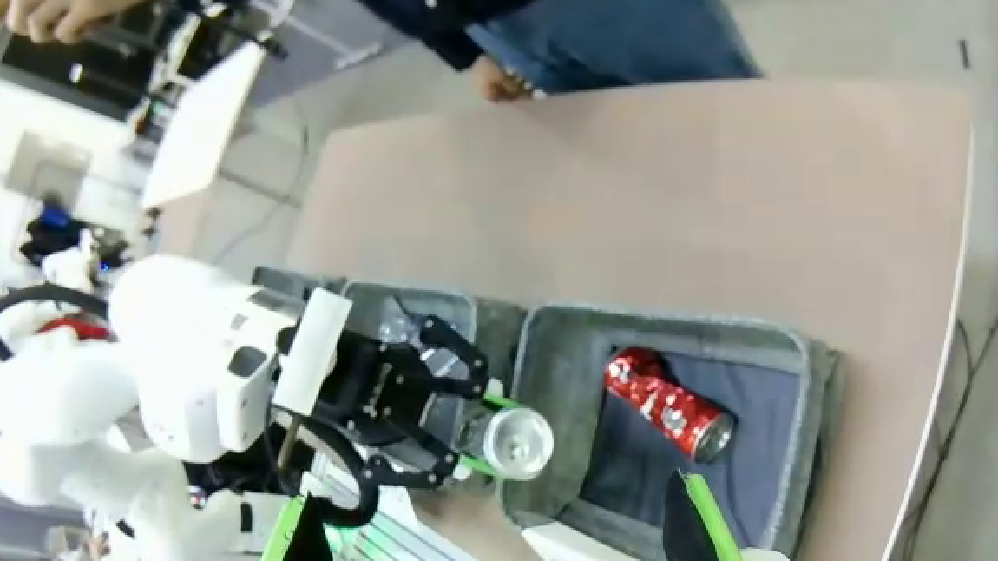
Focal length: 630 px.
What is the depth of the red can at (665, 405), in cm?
57.8
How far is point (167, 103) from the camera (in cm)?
480.4
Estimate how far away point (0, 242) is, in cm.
457.4
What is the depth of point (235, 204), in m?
2.137
